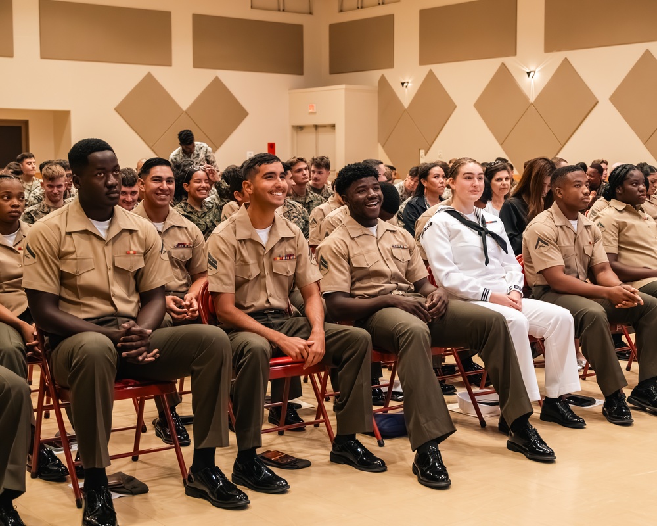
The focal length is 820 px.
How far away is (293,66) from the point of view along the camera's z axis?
16391 mm

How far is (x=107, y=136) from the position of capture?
14078 millimetres

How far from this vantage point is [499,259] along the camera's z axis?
15.8ft

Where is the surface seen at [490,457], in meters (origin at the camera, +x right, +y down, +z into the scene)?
(0.80, 0.96, 4.04)

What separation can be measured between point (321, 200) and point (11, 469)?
564cm

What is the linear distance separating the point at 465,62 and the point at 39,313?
39.1ft

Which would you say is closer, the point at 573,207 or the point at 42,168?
the point at 573,207

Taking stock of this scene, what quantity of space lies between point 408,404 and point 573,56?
403 inches

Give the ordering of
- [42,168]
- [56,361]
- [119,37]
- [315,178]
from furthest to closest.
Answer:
[119,37], [315,178], [42,168], [56,361]

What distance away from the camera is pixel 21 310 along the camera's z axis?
13.3ft

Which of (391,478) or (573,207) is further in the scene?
(573,207)

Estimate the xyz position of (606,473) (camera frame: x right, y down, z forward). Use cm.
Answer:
(128, 97, 378)

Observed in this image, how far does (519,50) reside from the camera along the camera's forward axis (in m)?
13.3

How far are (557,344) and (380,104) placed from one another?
1177 cm

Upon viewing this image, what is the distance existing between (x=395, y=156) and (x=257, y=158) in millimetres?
11597

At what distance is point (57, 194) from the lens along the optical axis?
22.0 feet

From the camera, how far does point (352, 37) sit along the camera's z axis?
53.2 ft

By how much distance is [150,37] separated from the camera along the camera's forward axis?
1448cm

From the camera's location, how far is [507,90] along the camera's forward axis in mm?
13430

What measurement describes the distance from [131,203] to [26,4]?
29.6 ft

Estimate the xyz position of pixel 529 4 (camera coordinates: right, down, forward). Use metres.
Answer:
(3.22, -4.15, 13.09)

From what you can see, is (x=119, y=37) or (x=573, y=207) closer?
(x=573, y=207)

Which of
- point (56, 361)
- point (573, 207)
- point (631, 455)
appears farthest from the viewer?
point (573, 207)
